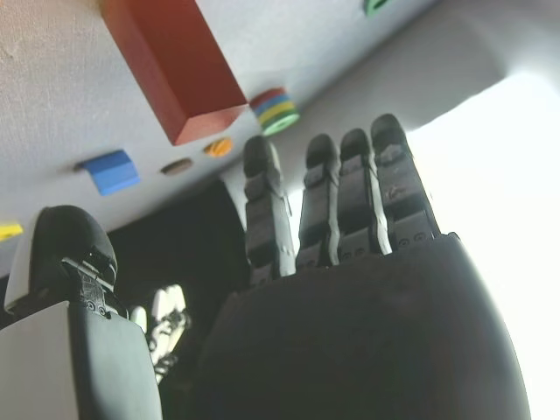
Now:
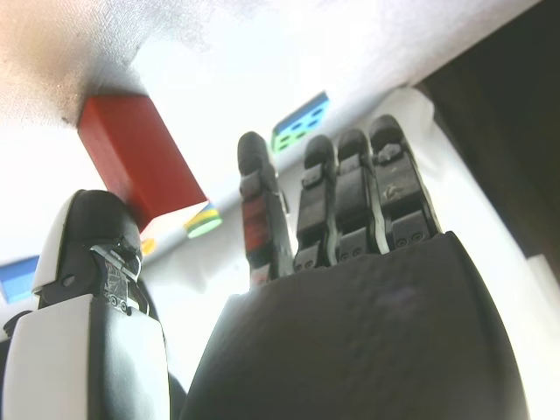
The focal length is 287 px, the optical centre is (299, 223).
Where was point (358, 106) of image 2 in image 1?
out of view
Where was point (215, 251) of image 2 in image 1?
[291, 153]
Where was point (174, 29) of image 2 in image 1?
out of view
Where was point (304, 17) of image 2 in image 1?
out of view
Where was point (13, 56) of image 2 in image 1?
out of view
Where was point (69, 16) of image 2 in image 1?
out of view
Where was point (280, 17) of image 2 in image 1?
out of view
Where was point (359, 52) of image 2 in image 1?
out of view
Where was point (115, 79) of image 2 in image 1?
out of view
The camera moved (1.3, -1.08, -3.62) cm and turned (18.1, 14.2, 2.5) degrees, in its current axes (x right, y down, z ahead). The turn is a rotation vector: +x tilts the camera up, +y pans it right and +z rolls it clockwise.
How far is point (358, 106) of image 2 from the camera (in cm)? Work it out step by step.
In image 1: out of view, so can't triangulate
Depth ≈ 33.3 cm
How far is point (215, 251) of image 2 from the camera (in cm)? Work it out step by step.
In image 1: (291, 153)
Lens distortion: small
Corrected for the turn = (291, 153) rotated by (-18.1, -14.2, -2.5) degrees = (217, 247)
Disparity in y = 247 - 251 = -4 px, too small to triangulate
Depth ≈ 54.4 cm
